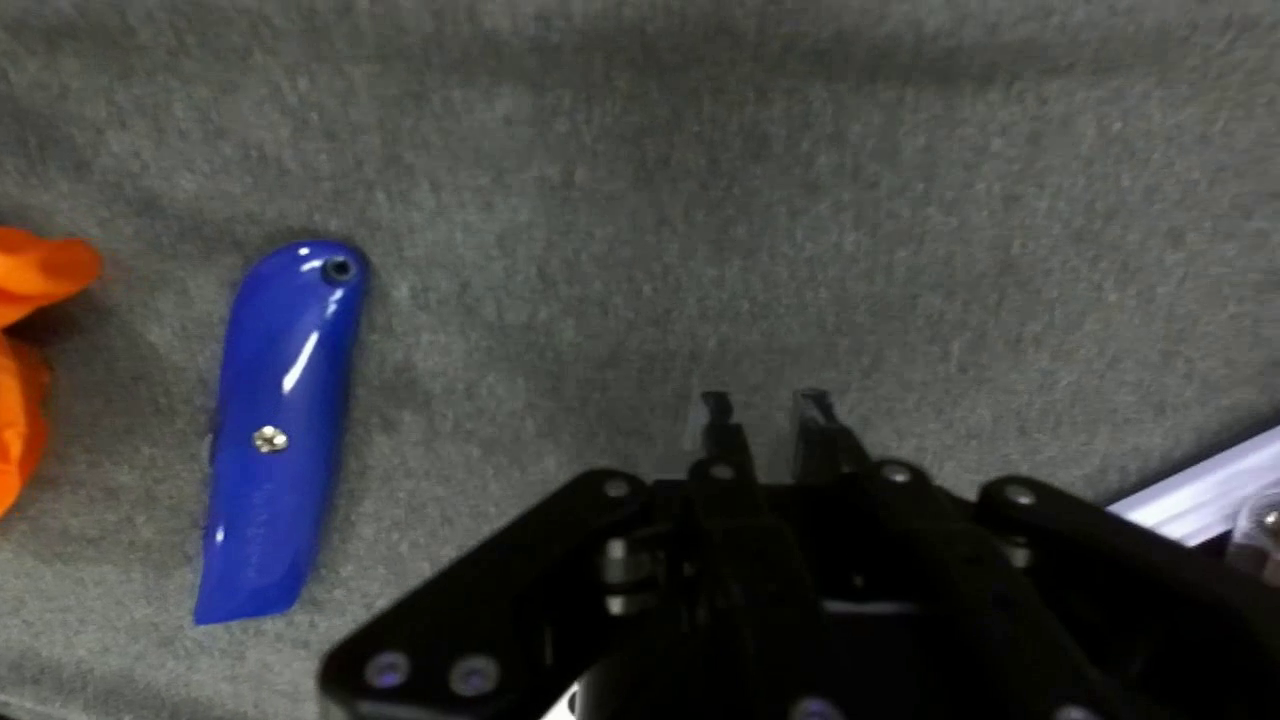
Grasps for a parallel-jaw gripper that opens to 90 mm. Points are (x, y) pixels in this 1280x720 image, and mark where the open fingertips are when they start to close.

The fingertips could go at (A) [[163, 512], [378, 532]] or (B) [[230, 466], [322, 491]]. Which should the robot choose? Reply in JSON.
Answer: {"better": "A", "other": "too_narrow"}

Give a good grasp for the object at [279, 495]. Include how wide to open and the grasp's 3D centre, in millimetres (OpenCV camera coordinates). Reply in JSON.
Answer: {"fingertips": [[186, 460], [363, 496]], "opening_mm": 51, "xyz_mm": [-109, 35, 221]}

